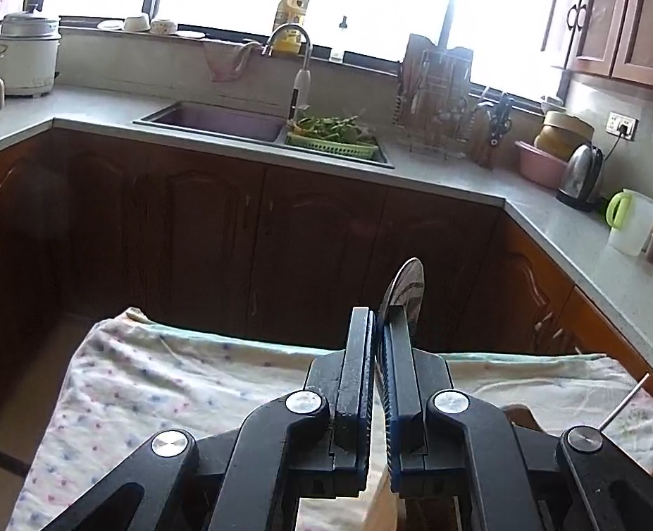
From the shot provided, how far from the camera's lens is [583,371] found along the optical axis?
22.72 inches

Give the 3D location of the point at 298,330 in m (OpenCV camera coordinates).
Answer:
(-0.096, 0.218, 1.449)

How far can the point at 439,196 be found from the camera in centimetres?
122.0

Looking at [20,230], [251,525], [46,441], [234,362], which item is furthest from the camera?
[20,230]

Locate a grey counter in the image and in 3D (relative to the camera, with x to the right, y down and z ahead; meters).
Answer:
(620,267), at (0.700, 0.026, 0.875)

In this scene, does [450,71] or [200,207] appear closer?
[200,207]

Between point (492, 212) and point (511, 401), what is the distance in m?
0.836

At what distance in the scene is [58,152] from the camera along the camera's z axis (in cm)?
113.2

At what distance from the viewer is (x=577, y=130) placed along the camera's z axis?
1357mm

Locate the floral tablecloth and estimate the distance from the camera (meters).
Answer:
[169, 380], 0.456 meters

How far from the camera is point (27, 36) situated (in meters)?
1.122

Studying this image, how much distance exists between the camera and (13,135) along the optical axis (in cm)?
90.9

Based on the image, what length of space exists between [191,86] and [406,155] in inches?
34.86

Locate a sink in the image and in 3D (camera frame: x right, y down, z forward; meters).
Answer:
[225, 119], at (-0.376, -0.519, 1.493)

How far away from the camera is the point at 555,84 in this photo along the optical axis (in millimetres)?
1717

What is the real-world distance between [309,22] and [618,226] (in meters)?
1.402

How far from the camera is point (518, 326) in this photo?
1.052 metres

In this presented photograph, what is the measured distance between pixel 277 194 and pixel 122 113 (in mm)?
607

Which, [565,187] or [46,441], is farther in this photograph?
[565,187]

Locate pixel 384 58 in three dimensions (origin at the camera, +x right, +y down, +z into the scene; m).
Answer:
(0.228, -0.846, 1.637)

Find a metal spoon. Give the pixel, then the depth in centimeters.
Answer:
(405,292), 12.4 centimeters
